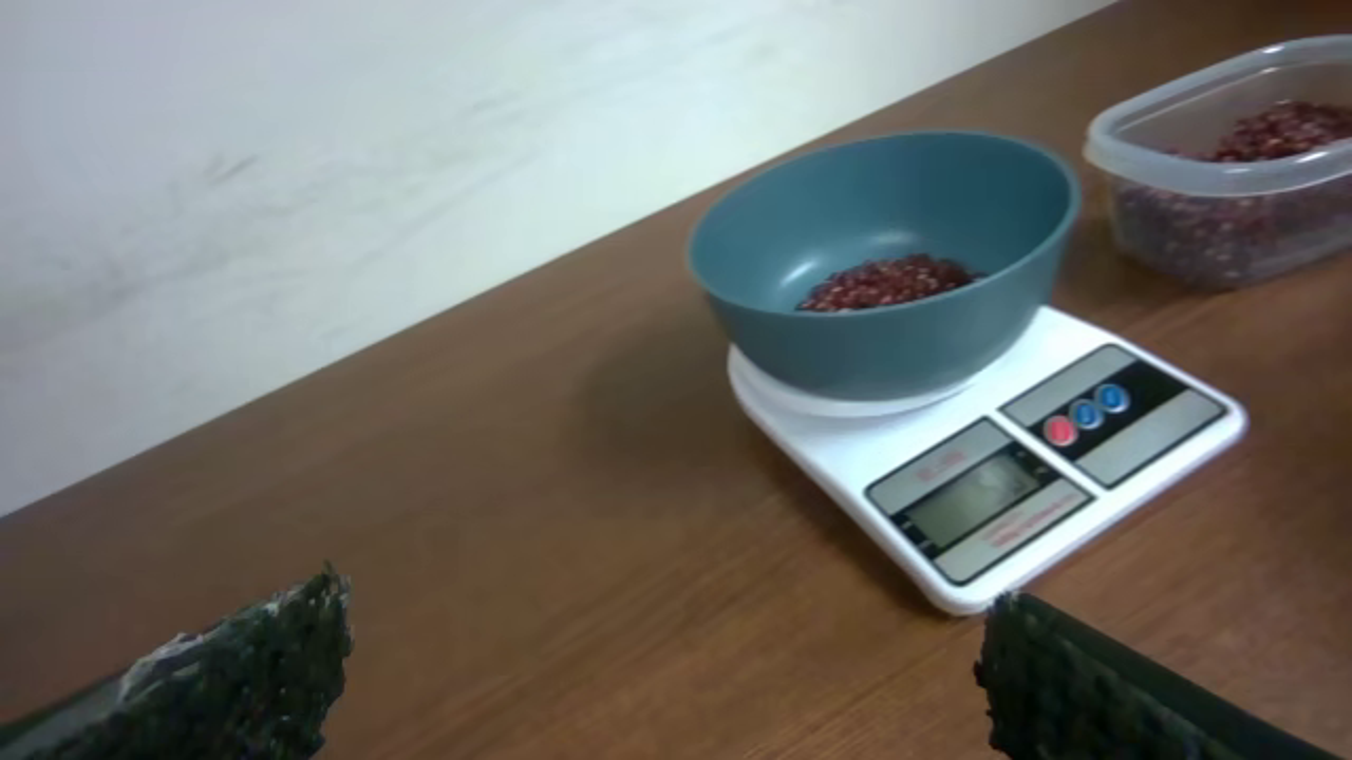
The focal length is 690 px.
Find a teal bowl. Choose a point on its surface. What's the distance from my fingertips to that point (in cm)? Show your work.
Where the fingertips would meet: at (670, 624), depth ≈ 9.5 cm
Teal bowl: at (964, 197), depth ≈ 35.4 cm
Forward = object depth − fingertip depth = 35.4 − 9.5 = 25.9 cm
Right of the fingertips ≈ 15.0 cm
Down from the fingertips ≈ -12.9 cm
Straight-line distance = √(forward² + right² + down²) = √(25.9² + 15.0² + (-12.9)²) = 32.6 cm
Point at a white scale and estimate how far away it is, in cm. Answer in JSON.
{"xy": [983, 473], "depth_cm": 28.1}
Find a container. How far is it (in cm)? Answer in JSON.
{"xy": [1222, 222], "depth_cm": 32.3}
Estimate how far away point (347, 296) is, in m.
0.578
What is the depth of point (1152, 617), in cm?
23.6
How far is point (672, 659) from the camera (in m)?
0.276
